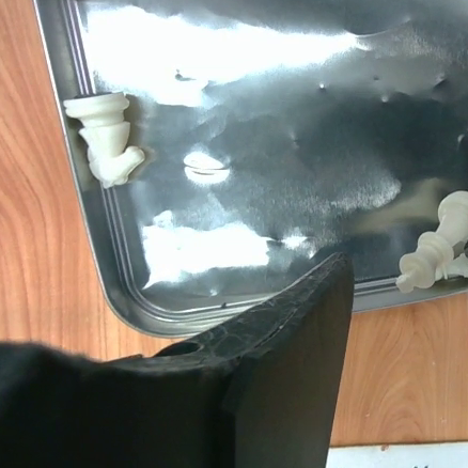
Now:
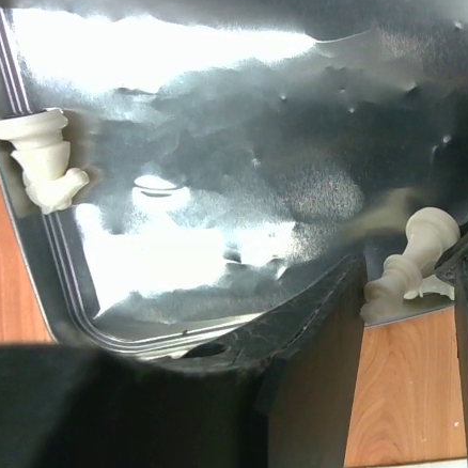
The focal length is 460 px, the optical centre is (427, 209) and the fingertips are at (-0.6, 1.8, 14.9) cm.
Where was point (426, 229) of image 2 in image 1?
[458, 210]
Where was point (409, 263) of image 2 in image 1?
[442, 240]
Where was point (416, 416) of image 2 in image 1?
[437, 396]
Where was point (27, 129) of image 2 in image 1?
[95, 108]
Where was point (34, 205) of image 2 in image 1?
[96, 180]
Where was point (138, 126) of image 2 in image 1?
[190, 110]
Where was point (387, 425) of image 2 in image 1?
[409, 404]
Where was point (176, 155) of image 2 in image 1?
[223, 137]
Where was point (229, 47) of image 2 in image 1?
[274, 39]
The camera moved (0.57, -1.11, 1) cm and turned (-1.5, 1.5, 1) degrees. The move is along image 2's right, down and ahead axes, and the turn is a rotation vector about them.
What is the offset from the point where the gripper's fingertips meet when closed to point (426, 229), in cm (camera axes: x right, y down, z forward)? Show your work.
In image 1: (458, 210)
Lens distortion: small
Corrected for the turn = (458, 210) rotated by (1.5, -1.5, -1) degrees = (446, 198)
Shift in y = 198 - 229 = -31 px
Pixels from centre = 198 - 209 = -11 px
Depth = (focal length * move down - pixels from centre * move ahead) / shift = (460 * (-1.11) - (-11) * 1) / (-31) = (-510.6 - (-11)) / (-31) = -499.6 / (-31) = 16.1 cm
Right of the camera = (x - centre x) * depth / focal length = (426 - 427) * 16.1 / 460 = 0.0 cm
Down from the camera = (y - centre y) * depth / focal length = (229 - 209) * 16.1 / 460 = 0.7 cm
Offset = (right, down, depth) - fingertips = (0.0, 0.7, 16.1) - (-0.6, 1.8, 14.9) = (0.6, -1.1, 1.2) cm
If I closed now, would that point be between the fingertips? no
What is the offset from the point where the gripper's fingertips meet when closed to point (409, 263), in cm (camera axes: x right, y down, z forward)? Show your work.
In image 1: (442, 240)
Lens distortion: small
Corrected for the turn = (442, 240) rotated by (1.5, -1.5, -1) degrees = (430, 228)
Shift in y = 228 - 263 = -35 px
Pixels from centre = 228 - 209 = 19 px
Depth = (focal length * move down - pixels from centre * move ahead) / shift = (460 * (-1.11) - 19 * 1) / (-35) = (-510.6 - 19) / (-35) = -529.6 / (-35) = 15.1 cm
Right of the camera = (x - centre x) * depth / focal length = (409 - 427) * 15.1 / 460 = -0.6 cm
Down from the camera = (y - centre y) * depth / focal length = (263 - 209) * 15.1 / 460 = 1.8 cm
Offset = (right, down, depth) - fingertips = (-0.6, 1.8, 15.1) - (-0.6, 1.8, 14.9) = (0.0, 0.0, 0.2) cm
If I closed now, would that point be between the fingertips? yes
